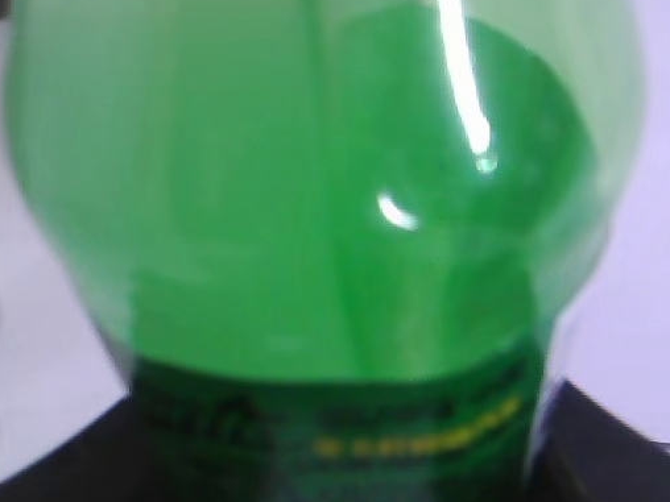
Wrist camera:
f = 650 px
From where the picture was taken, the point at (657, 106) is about 33.8 cm away.
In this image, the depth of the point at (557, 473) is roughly 6.9 cm.
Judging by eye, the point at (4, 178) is 30.8 cm from the camera.
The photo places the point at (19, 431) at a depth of 32.5 cm.
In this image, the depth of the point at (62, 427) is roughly 35.0 cm.
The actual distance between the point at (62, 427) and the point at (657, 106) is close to 35.6 cm.
